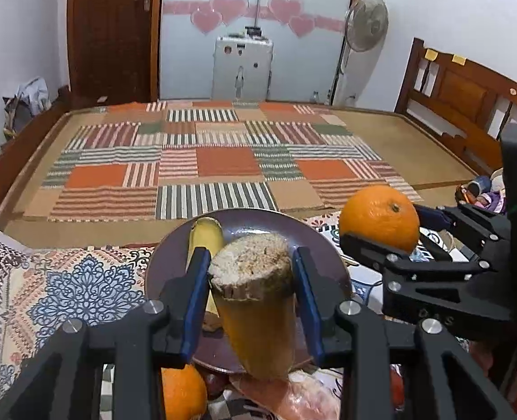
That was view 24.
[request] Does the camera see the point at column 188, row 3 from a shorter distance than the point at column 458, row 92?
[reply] No.
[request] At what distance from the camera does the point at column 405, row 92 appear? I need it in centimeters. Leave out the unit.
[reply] 145
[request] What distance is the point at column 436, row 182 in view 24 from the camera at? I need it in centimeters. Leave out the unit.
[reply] 91
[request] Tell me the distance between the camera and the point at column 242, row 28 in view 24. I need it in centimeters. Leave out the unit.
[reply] 170
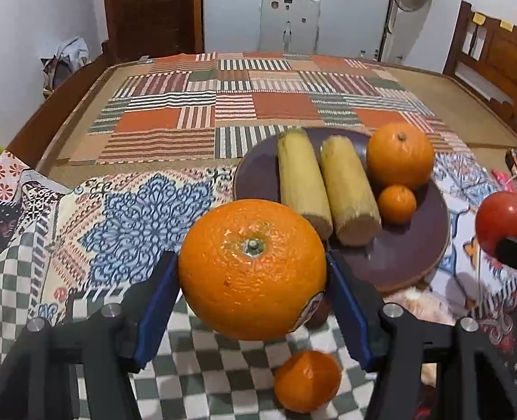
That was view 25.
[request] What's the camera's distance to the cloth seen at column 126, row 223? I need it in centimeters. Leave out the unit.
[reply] 22
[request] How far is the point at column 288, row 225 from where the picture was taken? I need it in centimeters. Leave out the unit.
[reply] 11
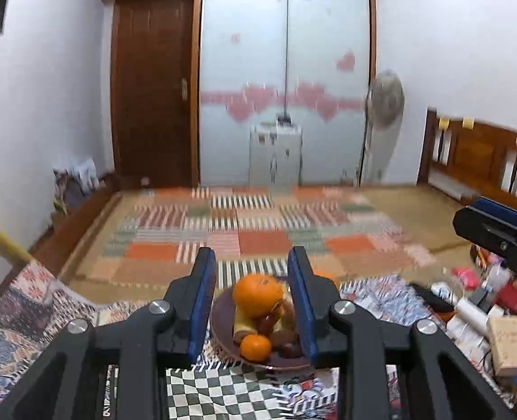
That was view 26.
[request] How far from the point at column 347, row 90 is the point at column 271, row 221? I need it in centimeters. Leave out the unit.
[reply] 163
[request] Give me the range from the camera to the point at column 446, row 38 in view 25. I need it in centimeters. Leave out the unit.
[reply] 120
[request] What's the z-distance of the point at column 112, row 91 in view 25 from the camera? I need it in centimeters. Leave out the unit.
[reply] 83
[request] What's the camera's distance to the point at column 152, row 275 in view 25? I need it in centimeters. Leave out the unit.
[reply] 10
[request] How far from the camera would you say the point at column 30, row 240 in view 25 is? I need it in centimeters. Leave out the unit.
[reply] 19
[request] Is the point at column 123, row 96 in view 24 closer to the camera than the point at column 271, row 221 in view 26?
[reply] No.
